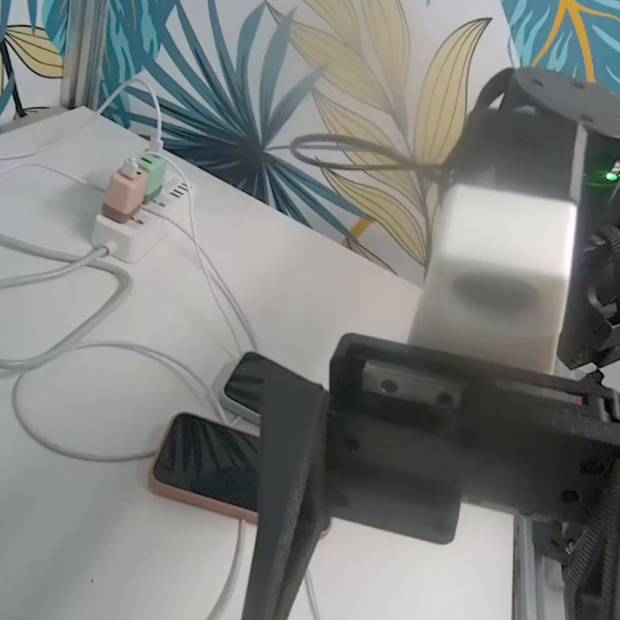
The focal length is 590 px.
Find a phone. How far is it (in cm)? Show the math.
Location: (203, 471)
Edges: (200, 506), (224, 426)
Apparent span = sqrt((224 - 200)**2 + (506 - 426)**2) = 84 px
Real span ~ 6.9 cm
Depth = focal length * real span / apparent span = 590 * 6.9 / 84 = 48.5 cm
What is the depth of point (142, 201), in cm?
64.1
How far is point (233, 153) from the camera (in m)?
0.878
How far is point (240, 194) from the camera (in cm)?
84.2
